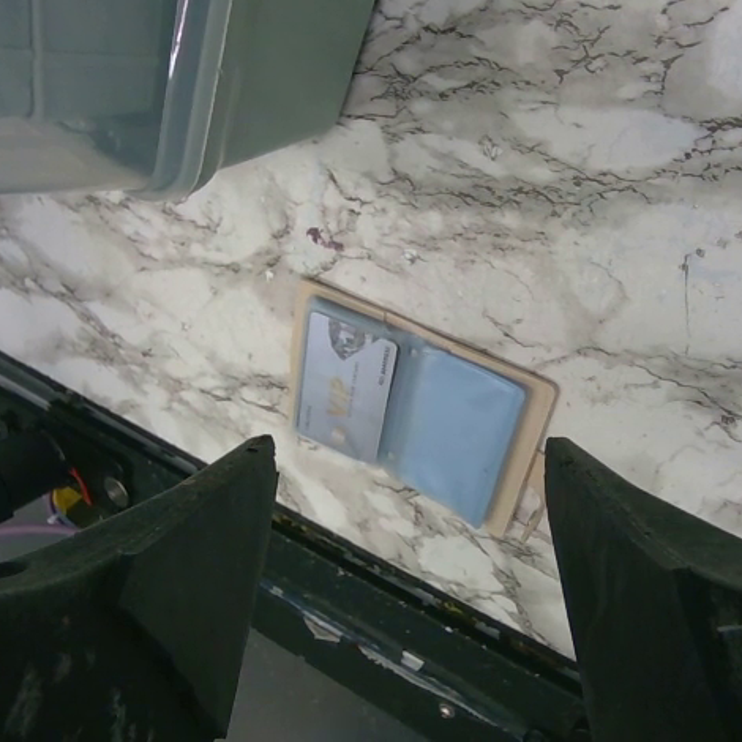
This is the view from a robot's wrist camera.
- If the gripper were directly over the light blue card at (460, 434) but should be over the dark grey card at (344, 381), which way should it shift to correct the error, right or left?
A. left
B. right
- A
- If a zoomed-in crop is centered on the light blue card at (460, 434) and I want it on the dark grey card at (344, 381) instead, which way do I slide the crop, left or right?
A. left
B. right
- A
